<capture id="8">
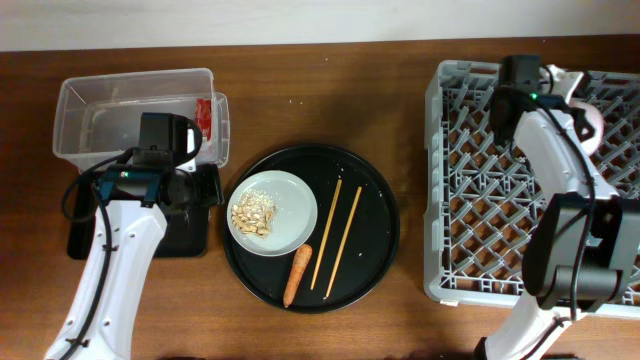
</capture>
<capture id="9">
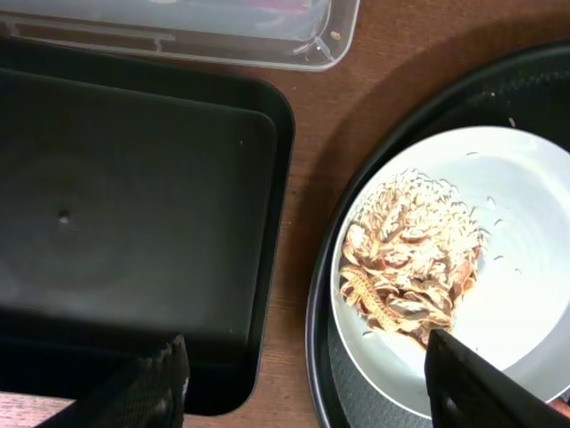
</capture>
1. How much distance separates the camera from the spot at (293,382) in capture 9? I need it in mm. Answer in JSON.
{"result_mm": 256}
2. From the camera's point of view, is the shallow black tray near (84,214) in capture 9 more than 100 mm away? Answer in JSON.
{"result": true}
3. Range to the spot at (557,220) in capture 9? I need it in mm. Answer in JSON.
{"result_mm": 242}
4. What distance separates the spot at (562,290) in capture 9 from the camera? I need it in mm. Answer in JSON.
{"result_mm": 246}
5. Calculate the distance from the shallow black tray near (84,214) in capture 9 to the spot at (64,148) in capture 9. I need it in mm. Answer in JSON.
{"result_mm": 43}
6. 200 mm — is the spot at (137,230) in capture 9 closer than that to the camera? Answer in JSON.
{"result": false}
